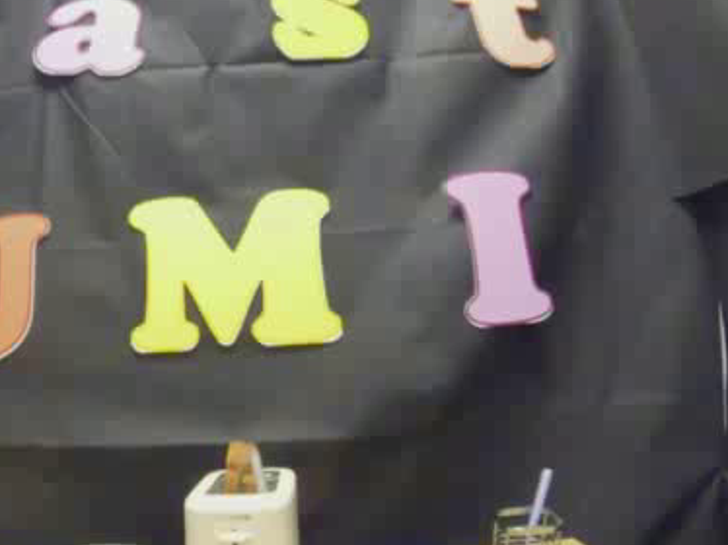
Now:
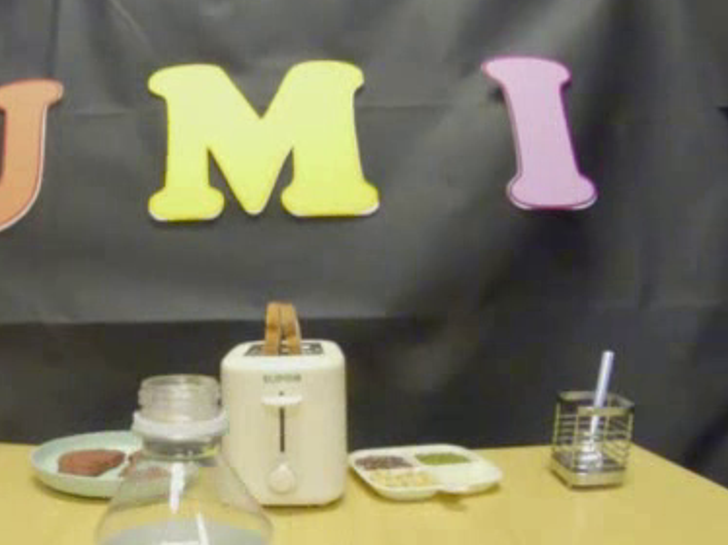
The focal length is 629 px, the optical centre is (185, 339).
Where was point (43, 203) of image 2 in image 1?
[36, 334]
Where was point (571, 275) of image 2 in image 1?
[530, 381]
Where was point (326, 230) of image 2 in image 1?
[294, 357]
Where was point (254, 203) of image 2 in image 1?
[226, 335]
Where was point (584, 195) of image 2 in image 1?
[541, 309]
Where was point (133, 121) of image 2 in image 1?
[115, 256]
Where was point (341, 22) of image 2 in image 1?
[309, 144]
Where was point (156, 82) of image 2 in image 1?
[136, 216]
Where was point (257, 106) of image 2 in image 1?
[229, 238]
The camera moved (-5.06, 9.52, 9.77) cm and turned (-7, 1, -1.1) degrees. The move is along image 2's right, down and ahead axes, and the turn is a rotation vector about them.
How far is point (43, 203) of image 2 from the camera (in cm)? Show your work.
In image 1: (36, 334)
Lens distortion: too large to triangulate
Estimated depth ≈ 91.1 cm
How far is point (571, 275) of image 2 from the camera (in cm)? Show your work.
In image 1: (530, 381)
Lens distortion: too large to triangulate
Estimated depth ≈ 83.0 cm
